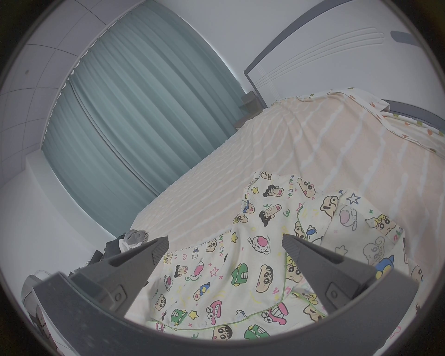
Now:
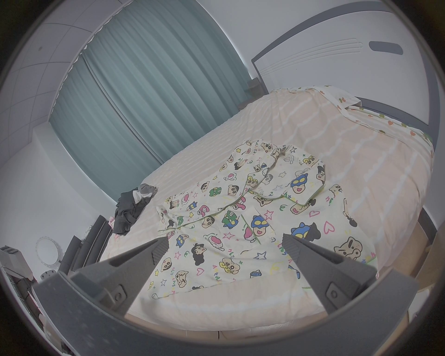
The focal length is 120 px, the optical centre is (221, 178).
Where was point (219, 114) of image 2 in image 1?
[215, 136]
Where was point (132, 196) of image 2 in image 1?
[118, 246]
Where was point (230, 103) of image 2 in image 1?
[226, 123]
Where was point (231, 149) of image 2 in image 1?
[237, 187]
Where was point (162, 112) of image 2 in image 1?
[152, 139]
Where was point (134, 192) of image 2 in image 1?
[120, 241]
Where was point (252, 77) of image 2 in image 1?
[246, 91]
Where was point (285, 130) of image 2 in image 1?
[321, 159]
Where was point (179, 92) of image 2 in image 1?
[169, 116]
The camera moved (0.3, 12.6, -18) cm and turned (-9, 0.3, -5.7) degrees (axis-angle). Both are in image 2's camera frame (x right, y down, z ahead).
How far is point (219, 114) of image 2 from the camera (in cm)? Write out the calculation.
Same point in image 1: (215, 136)
Lens distortion: too large to triangulate
Depth ≈ 151.4 cm
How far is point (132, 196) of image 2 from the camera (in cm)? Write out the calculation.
Same point in image 1: (118, 246)
Lens distortion: too large to triangulate
Depth ≈ 72.8 cm
